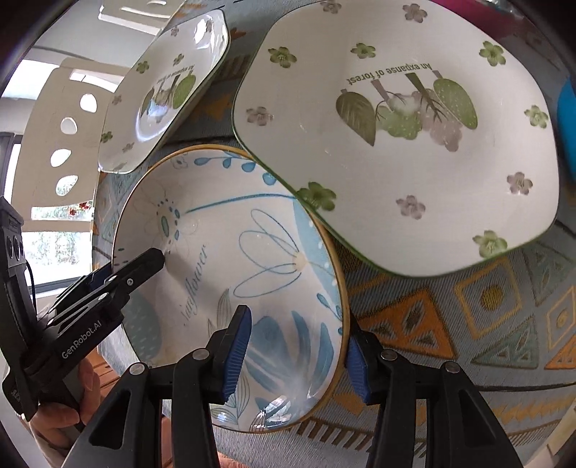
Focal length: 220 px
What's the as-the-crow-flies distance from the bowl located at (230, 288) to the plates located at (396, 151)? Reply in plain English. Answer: Going straight from the bowl located at (230, 288) to the plates located at (396, 151) covers 4.8 in.
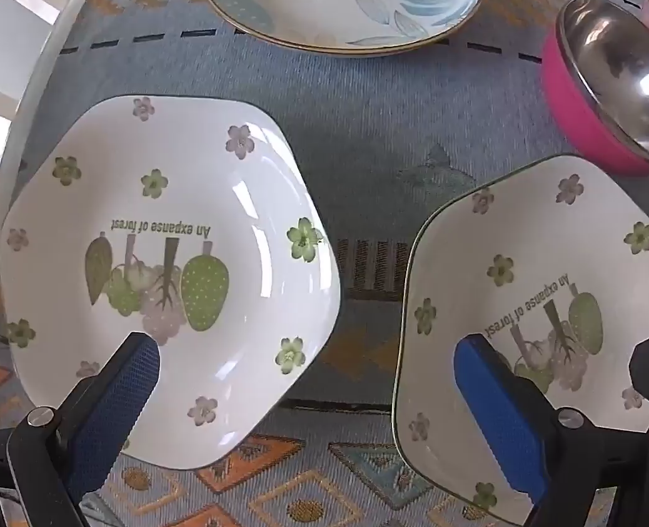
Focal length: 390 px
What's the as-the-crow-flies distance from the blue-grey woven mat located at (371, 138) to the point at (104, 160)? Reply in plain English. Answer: Going straight from the blue-grey woven mat located at (371, 138) to the point at (104, 160) covers 6.2 in.
